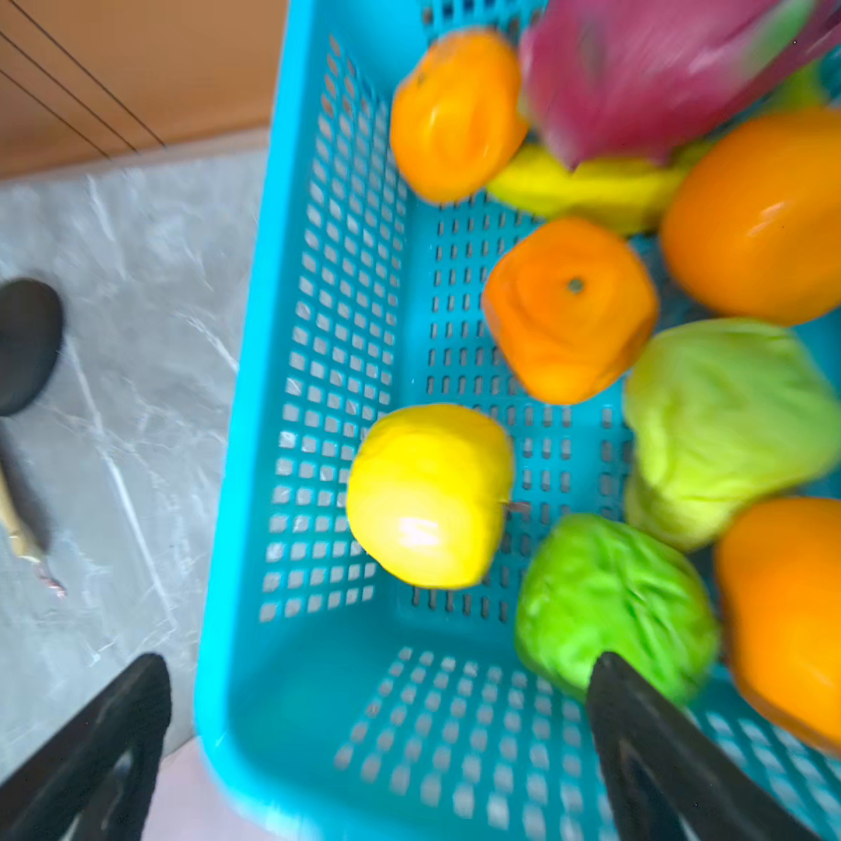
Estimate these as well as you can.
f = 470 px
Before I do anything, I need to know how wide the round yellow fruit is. about 6.4 centimeters
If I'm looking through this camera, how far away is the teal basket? about 17.8 centimeters
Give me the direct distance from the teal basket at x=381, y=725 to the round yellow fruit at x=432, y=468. about 9.3 centimeters
